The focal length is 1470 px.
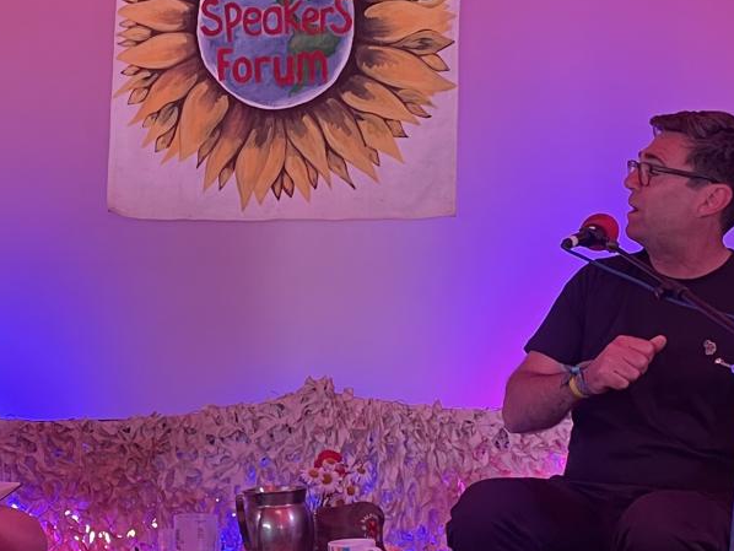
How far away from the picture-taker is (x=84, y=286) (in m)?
3.77

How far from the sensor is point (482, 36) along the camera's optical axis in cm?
384

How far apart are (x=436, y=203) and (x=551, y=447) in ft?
2.25

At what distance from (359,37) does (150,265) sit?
2.62 ft

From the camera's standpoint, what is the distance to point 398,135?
12.5 ft

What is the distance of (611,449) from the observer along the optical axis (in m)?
3.02

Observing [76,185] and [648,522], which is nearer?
[648,522]

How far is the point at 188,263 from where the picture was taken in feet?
12.4

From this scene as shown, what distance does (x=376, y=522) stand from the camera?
2.95 meters

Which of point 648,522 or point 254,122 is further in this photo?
point 254,122

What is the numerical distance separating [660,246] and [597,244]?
0.78 metres

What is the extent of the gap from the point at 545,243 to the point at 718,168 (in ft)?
2.68

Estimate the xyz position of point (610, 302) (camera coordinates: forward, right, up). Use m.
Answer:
(3.10, 0.50, -0.06)

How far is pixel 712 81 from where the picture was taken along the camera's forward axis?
3854 mm

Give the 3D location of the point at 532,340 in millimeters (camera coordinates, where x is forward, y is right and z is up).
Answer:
(3151, 347, -139)

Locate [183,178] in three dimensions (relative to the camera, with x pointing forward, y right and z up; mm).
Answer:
(3783, -474, 252)

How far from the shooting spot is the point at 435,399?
149 inches

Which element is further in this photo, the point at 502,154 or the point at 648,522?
the point at 502,154

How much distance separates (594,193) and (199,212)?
1010 millimetres

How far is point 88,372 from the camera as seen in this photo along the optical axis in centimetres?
375

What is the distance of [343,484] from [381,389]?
330 mm
